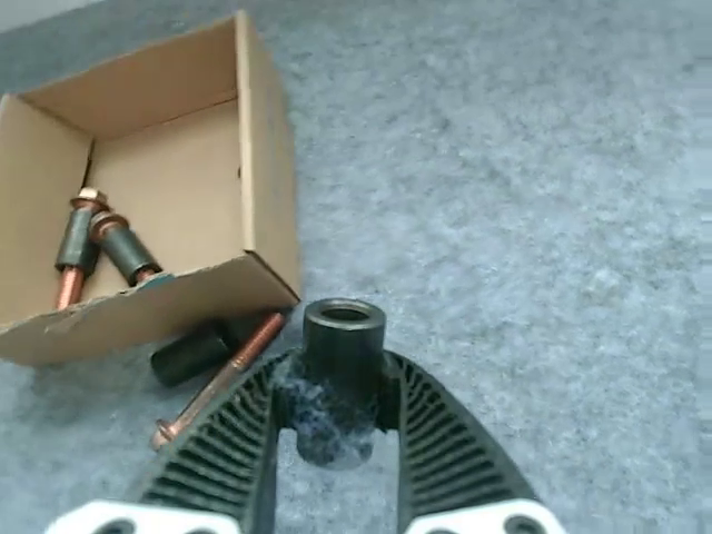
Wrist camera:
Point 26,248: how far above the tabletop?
Approximately 0.027 meters
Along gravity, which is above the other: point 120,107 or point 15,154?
Point 15,154
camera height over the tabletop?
Approximately 0.197 meters
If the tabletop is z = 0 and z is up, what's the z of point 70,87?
Approximately 0.045 meters
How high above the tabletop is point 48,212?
Approximately 0.021 meters
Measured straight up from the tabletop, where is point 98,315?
Approximately 0.039 meters
